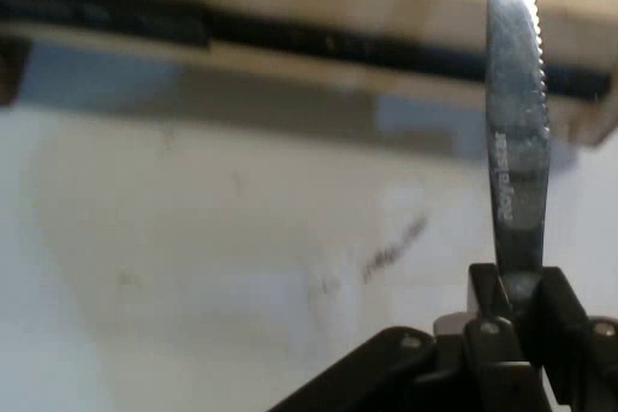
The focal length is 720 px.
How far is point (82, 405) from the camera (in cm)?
33.5
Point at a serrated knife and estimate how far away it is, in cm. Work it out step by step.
Pixel: (518, 115)
Endpoints: (486, 87), (544, 84)
Size in the image = sqrt((544 - 486)**2 + (87 - 84)**2) = 58 px
Real size ~ 1.4 cm
Depth = focal length * real size / size in the image = 720 * 1.4 / 58 = 17.4 cm
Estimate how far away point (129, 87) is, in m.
0.390
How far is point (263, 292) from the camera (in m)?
0.362
